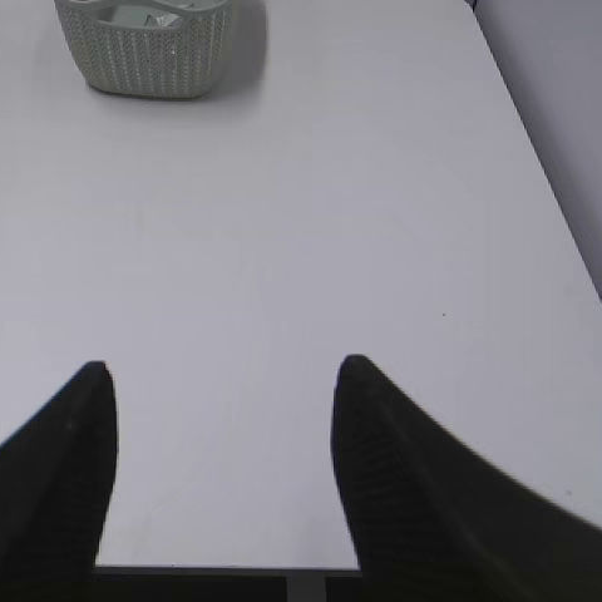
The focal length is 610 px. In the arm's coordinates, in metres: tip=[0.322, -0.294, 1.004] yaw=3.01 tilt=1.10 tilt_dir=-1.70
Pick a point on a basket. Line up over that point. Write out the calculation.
Basket: at (159, 57)
Spot straight below the gripper: below the image
Offset right in the image ~ -0.047 m
Offset up in the image ~ 0.388 m
Image right, in the arm's axes = (cos(yaw), sin(yaw)) = (cos(3.01), sin(3.01)) = (-0.991, 0.131)
Image up, in the arm's axes = (-sin(yaw), cos(yaw)) = (-0.131, -0.991)
Move = offset right * image right + offset up * image up = -0.047 * (-0.991, 0.131) + 0.388 * (-0.131, -0.991) = (-0.004, -0.391) m
Target = tip + move = (0.322, -0.294) + (-0.004, -0.391) = (0.318, -0.685) m
Distance to move = sqrt((-0.004)**2 + (-0.391)**2) = 0.391 m
Lined up before the move (within 0.02 m)? 0.391 >= 0.02, so no
